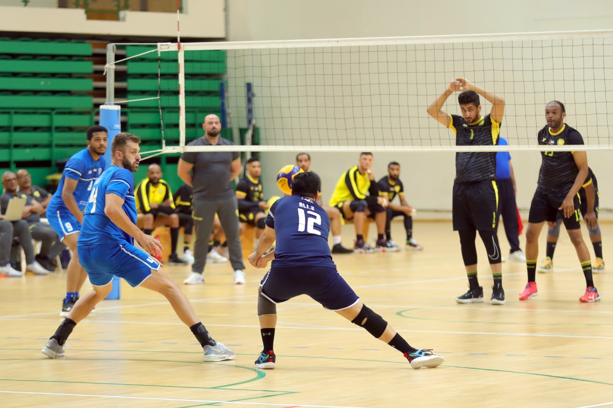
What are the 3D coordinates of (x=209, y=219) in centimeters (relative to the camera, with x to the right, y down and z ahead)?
(-108, 18, 1975)

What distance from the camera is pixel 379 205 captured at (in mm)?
27812

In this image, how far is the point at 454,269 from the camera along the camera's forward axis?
22094 millimetres

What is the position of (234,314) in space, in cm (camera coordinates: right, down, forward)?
(-61, 95, 1513)

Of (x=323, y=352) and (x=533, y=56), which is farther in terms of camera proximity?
(x=533, y=56)

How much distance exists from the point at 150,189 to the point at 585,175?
1153 centimetres

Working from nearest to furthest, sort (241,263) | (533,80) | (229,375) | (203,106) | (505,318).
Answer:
(229,375), (505,318), (241,263), (533,80), (203,106)

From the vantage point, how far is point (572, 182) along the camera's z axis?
623 inches

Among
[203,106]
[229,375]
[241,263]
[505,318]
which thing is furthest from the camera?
[203,106]

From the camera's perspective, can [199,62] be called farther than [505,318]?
Yes

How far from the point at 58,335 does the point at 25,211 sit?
12.2 m

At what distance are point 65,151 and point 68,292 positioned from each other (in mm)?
23922

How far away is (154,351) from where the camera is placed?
38.2 feet

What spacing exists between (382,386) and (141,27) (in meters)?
30.9

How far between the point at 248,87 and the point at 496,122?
26.4 metres

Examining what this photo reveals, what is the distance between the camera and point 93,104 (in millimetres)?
40344

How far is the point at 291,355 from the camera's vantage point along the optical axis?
11.2 meters

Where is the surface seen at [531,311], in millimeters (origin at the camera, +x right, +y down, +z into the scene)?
(1880, 897, 14773)

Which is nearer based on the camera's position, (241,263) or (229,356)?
(229,356)

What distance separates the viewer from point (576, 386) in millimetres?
8883

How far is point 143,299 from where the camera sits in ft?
58.2

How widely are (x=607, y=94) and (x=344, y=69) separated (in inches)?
312

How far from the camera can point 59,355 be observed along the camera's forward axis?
444 inches
